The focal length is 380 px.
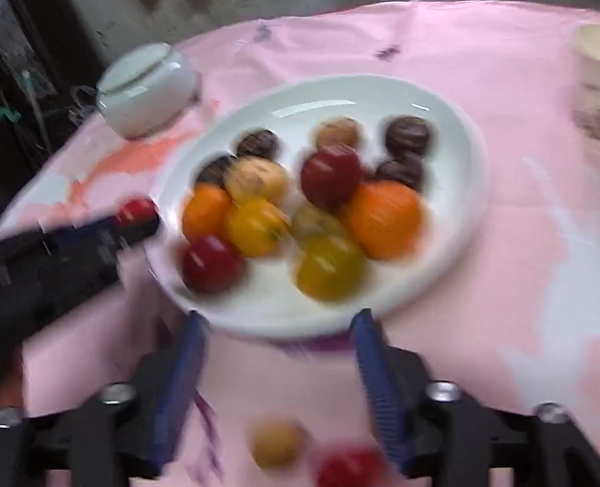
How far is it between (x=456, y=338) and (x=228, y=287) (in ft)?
0.468

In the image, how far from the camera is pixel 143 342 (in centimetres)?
25.8

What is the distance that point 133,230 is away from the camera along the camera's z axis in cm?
21.1

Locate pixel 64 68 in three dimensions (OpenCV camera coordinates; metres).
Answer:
(-0.887, -0.656, 1.141)

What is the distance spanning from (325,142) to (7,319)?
0.234 m

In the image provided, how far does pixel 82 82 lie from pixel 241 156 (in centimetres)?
133.5

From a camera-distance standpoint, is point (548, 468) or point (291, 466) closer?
point (548, 468)

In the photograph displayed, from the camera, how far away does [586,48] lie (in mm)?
183

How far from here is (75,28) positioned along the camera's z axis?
113.0cm

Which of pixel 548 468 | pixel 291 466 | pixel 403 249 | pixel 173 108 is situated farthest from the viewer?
pixel 173 108

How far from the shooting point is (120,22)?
3.713 ft

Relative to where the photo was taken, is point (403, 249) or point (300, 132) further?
point (300, 132)

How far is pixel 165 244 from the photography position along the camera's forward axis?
282 mm

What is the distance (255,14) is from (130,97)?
2.488 feet

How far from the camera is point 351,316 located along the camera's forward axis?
0.621 feet

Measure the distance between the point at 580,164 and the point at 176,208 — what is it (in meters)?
0.328

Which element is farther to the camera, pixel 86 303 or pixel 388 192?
pixel 388 192

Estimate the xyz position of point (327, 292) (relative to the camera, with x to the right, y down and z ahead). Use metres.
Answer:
(0.015, 0.027, 0.208)

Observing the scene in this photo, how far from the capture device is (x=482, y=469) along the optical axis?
0.176ft

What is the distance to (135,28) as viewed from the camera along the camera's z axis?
1138 mm

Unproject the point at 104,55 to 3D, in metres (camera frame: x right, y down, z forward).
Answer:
(-0.792, -0.759, 1.281)

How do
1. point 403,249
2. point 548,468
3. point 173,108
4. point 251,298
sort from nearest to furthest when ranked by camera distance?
point 548,468 → point 403,249 → point 251,298 → point 173,108

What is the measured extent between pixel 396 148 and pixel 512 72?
0.168 m
